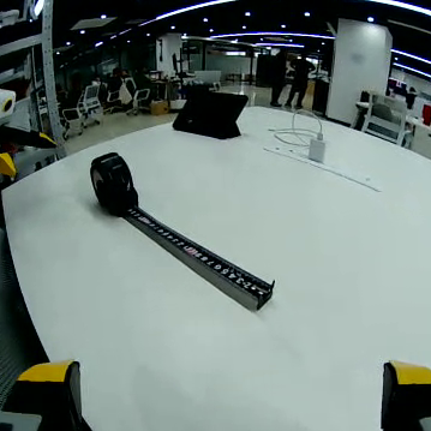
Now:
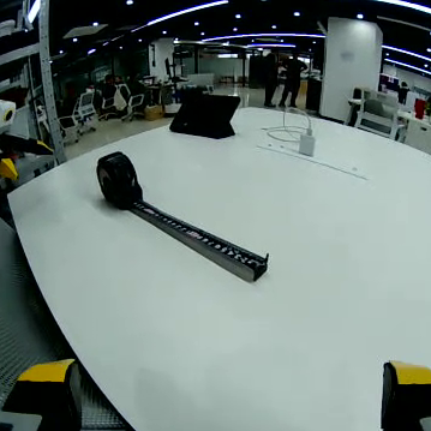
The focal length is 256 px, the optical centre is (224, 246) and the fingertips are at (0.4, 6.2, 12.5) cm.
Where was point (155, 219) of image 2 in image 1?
[150, 229]
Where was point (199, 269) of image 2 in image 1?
[197, 292]
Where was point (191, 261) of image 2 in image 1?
[188, 281]
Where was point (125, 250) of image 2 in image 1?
[116, 264]
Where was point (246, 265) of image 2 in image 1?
[249, 292]
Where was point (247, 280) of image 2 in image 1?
[250, 308]
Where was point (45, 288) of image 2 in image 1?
[29, 301]
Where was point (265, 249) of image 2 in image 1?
[270, 273]
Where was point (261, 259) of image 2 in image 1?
[266, 286]
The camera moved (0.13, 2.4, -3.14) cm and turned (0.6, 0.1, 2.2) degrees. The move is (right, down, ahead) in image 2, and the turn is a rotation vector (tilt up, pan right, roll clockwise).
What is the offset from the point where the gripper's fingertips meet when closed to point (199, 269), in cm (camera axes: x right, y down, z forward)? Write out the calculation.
In image 1: (197, 292)
Lens distortion: small
Corrected for the turn = (197, 292) rotated by (-0.6, -0.1, -2.2) degrees = (198, 296)
Disparity in y = 296 - 269 = 27 px
Pixels from centre = 296 - 246 = 50 px
Depth = (focal length * move down - pixels from centre * move ahead) / disparity = (256 * 2.4 - 50 * (-3.14)) / 27 = (614.4 - (-157)) / 27 = 771.4 / 27 = 28.6 cm
Right of the camera = (x - centre x) * depth / focal length = (199 - 224) * 28.6 / 256 = -2.8 cm
Down from the camera = (y - centre y) * depth / focal length = (269 - 246) * 28.6 / 256 = 2.6 cm
Offset = (right, down, depth) - fingertips = (-2.8, 2.6, 28.6) - (0.4, 6.2, 12.5) = (-3.2, -3.6, 16.1) cm
Between the fingers? no
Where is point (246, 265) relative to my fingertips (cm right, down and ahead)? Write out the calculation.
In image 1: (249, 292)
Lens distortion: small
Corrected for the turn = (249, 292) rotated by (-0.6, -0.1, -2.2) degrees = (250, 294)
Disparity in y = 294 - 265 = 29 px
Pixels from centre = 294 - 246 = 48 px
Depth = (focal length * move down - pixels from centre * move ahead) / disparity = (256 * 2.4 - 48 * (-3.14)) / 29 = (614.4 - (-150.72)) / 29 = 765.12 / 29 = 26.4 cm
Right of the camera = (x - centre x) * depth / focal length = (246 - 224) * 26.4 / 256 = 2.3 cm
Down from the camera = (y - centre y) * depth / focal length = (265 - 246) * 26.4 / 256 = 2.0 cm
Offset = (right, down, depth) - fingertips = (2.3, 2.0, 26.4) - (0.4, 6.2, 12.5) = (1.9, -4.2, 13.9) cm
Between the fingers? no
